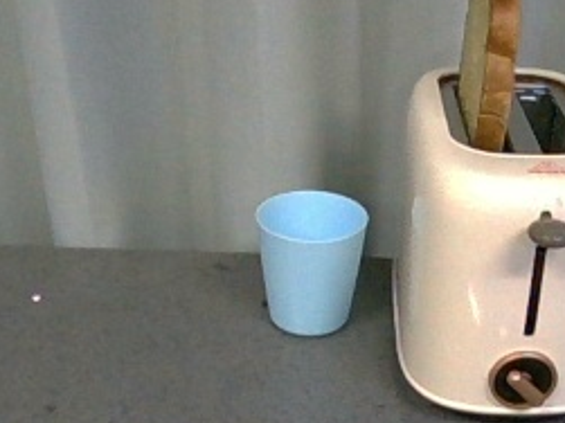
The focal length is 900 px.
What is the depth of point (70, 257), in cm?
73.0
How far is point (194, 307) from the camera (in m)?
0.670
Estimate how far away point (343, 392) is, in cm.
58.3
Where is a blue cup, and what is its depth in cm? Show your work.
Location: (314, 228)
Endpoints: (312, 192), (312, 334)
Span in pixels = 334 - 192 = 142 px
Real span ≈ 10.2 cm
Distance = focal length × real span / span in pixels = 900 × 10.2 / 142 = 64.6 cm
